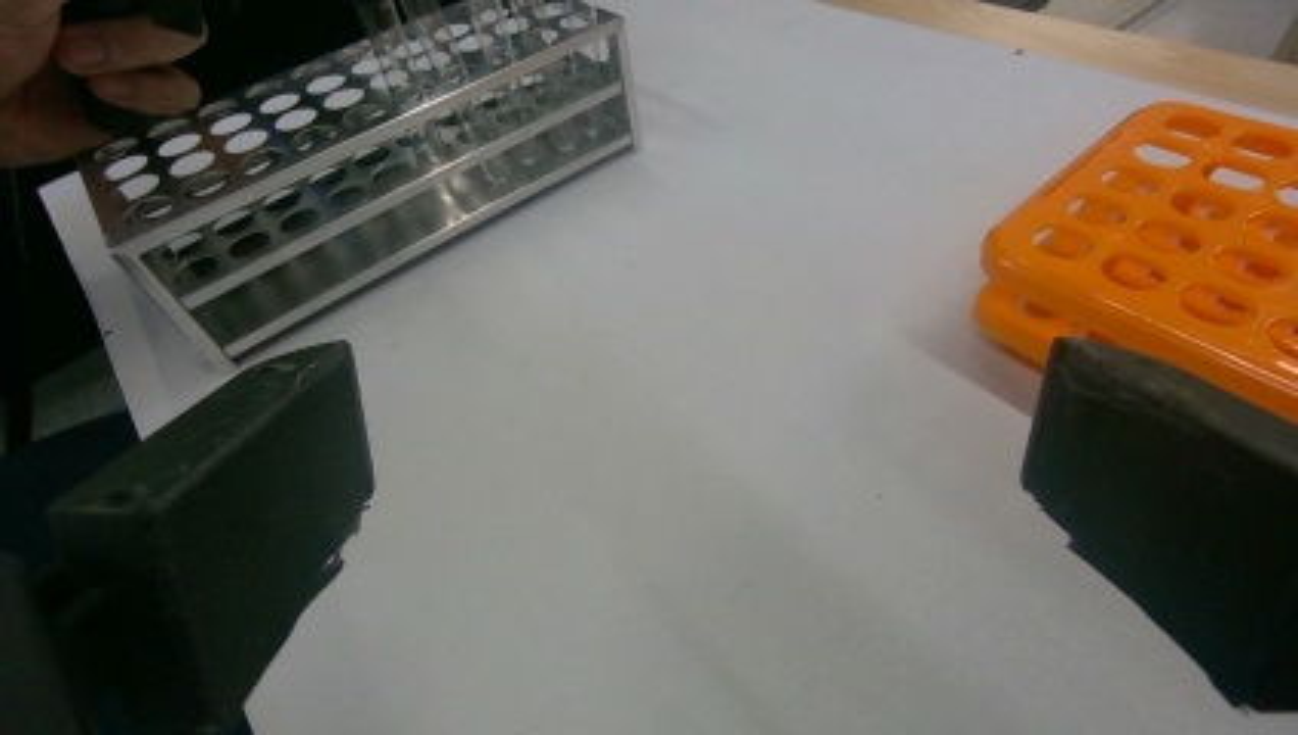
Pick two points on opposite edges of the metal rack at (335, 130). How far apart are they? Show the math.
Actual size ≈ 24.2 cm
Opposite edges: (128, 270), (629, 65)
Size in pixels = √((629 − 128)² + (270 − 65)²) = 541 px
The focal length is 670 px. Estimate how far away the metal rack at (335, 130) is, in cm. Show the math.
Distance from the camera = focal length × actual size ÷ size in pixels = 670 × 24.2 ÷ 541 = 30.0 cm
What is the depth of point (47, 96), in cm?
27.8
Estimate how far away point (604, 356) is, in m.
0.276
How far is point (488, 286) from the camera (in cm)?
31.7
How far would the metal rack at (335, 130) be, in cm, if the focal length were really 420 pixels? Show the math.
Distance from the camera = focal length × actual size ÷ size in pixels = 420 × 24.2 ÷ 541 = 18.8 cm
